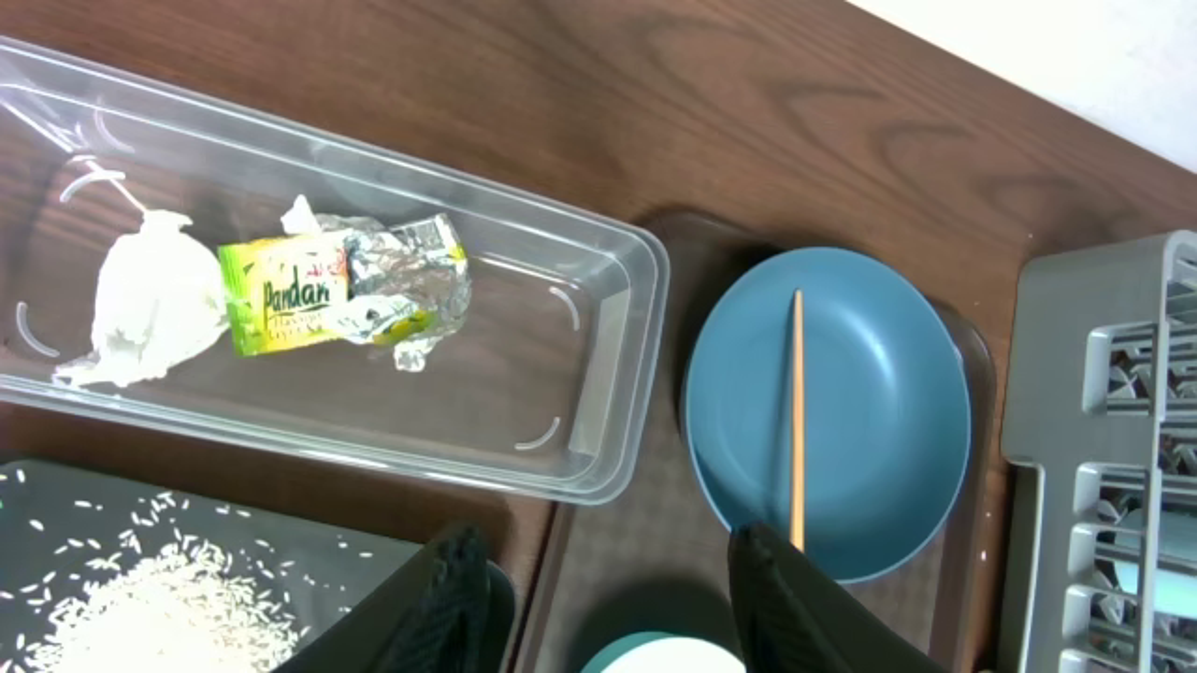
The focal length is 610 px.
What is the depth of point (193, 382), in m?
0.316
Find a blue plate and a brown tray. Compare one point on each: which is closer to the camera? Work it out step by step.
Blue plate: at (887, 391), depth ≈ 42.1 cm
Brown tray: at (633, 571), depth ≈ 36.8 cm
Depths: 36.8 < 42.1
Closer to the camera: brown tray
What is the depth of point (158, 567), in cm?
30.0
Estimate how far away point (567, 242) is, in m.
0.318
